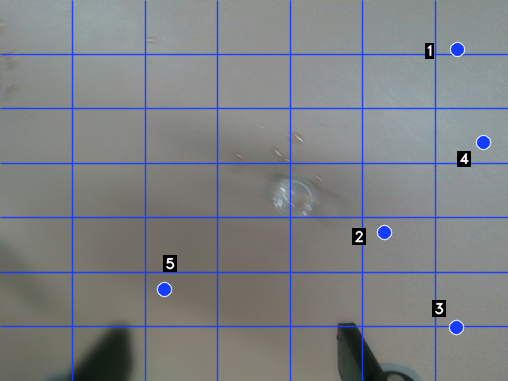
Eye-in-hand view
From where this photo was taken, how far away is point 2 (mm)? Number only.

488

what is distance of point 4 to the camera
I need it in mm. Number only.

437

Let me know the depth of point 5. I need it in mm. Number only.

605

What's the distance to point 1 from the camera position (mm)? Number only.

429

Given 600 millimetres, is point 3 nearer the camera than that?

yes

